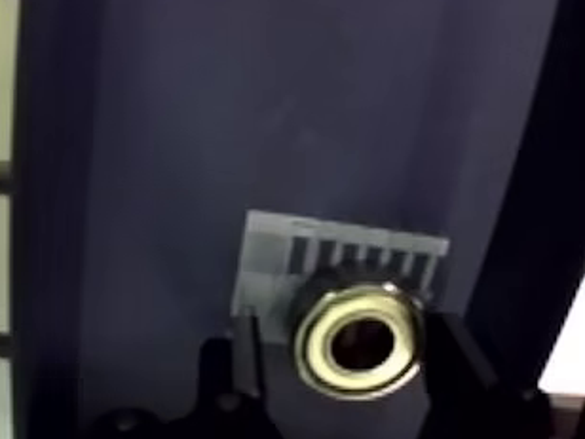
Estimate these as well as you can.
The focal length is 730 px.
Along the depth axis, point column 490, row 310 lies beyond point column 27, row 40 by 2.4 inches.
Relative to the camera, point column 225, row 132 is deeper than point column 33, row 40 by 1.5 inches.
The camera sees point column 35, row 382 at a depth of 6.3 inches.
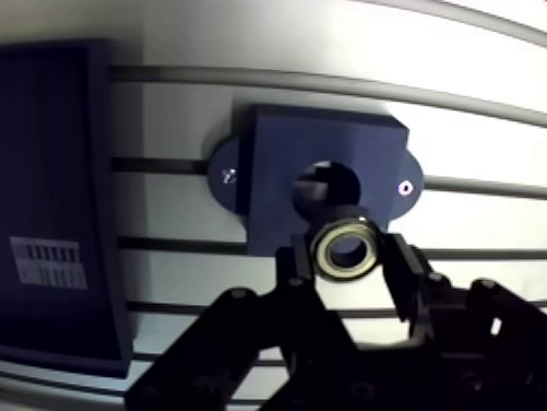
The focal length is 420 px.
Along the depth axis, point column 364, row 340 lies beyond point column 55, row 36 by 4.3 inches.
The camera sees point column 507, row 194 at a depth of 9.8 inches.
